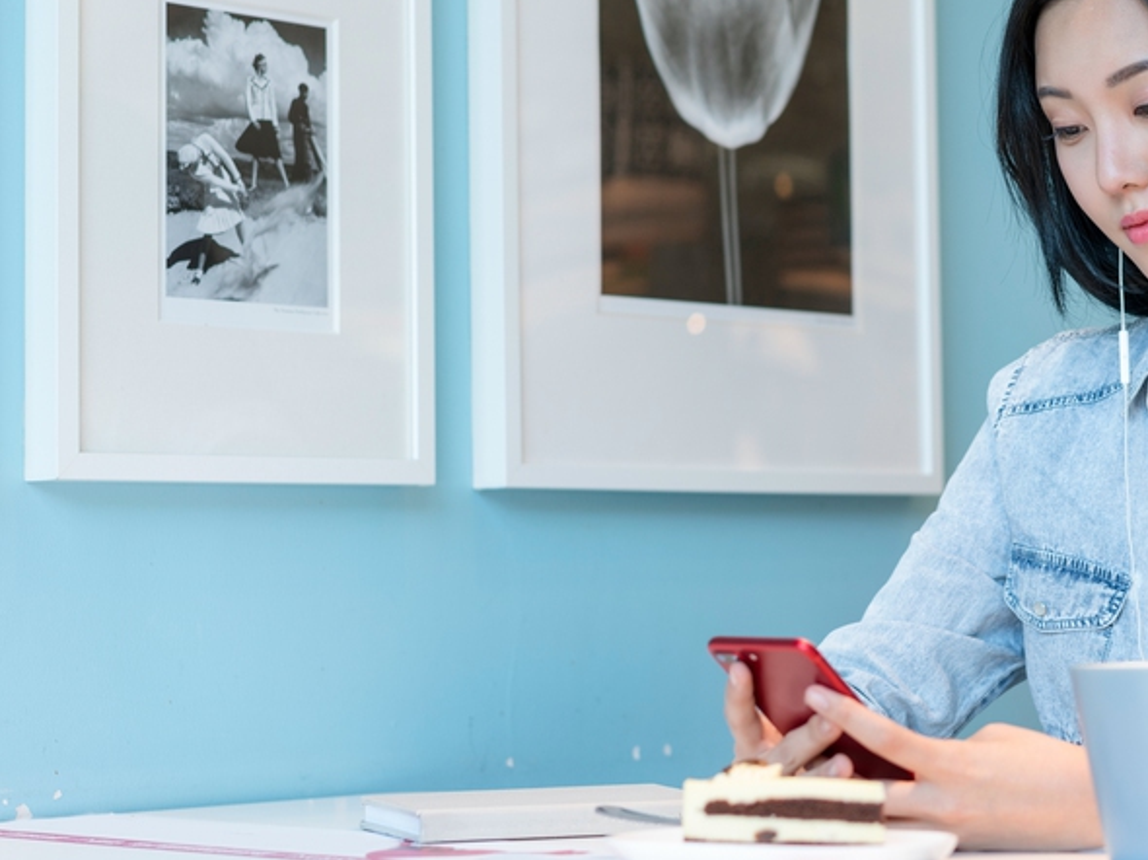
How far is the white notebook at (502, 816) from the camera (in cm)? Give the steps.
Edge pixels: (361, 820), (682, 806)
Physical size ≈ 17.7 cm
Apparent size = sqrt((682 - 361)^2 + (820 - 806)^2) = 321 px
Focal length ≈ 2190 px
Depth = focal length * physical size / apparent size = 2190 * 17.7 / 321 = 120.8 cm
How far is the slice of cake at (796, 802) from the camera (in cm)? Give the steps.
Edge pixels: (682, 801), (884, 806)
Physical size ≈ 8.9 cm
Apparent size = sqrt((884 - 682)^2 + (806 - 801)^2) = 202 px
Depth = focal length * physical size / apparent size = 2190 * 8.9 / 202 = 96.5 cm
